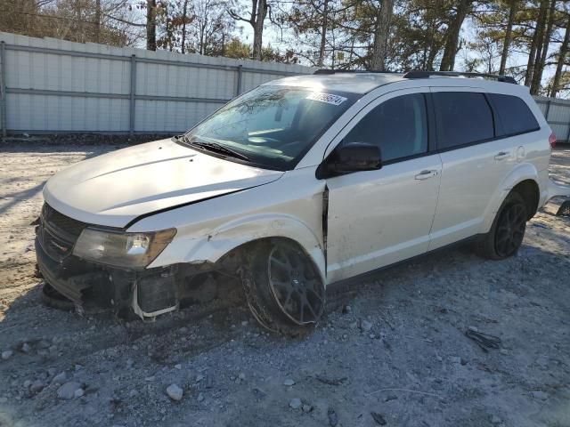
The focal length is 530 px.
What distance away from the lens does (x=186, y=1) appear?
26.0m

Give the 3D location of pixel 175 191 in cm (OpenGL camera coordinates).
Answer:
(-66, 13, -318)

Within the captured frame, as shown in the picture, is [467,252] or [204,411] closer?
[204,411]

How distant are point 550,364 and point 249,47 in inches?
1119

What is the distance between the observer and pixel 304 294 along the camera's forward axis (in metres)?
3.62

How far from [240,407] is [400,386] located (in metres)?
1.03

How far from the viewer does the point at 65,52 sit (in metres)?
12.4

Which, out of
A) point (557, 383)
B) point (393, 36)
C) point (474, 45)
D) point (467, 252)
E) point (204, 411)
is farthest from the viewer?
point (474, 45)

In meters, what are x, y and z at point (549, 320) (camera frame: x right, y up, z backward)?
(2.20, -0.89, -4.38)

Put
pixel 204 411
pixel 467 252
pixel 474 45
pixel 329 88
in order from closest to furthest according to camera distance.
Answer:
pixel 204 411, pixel 329 88, pixel 467 252, pixel 474 45

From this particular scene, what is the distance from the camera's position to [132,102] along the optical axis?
44.6 ft

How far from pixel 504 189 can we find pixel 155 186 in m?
3.53

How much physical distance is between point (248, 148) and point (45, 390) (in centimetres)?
204

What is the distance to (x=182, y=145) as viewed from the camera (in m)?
4.31

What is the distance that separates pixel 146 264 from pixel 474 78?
3951 millimetres

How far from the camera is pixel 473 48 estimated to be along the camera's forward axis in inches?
1128

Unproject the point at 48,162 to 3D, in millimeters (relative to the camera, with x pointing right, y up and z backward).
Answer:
(-4450, 964, -9883)

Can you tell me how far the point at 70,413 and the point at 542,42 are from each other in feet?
107

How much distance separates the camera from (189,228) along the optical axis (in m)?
3.03

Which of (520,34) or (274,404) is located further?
(520,34)

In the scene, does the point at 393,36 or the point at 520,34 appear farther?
the point at 520,34

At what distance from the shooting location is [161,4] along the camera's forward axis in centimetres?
2427

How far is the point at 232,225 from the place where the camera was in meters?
3.19
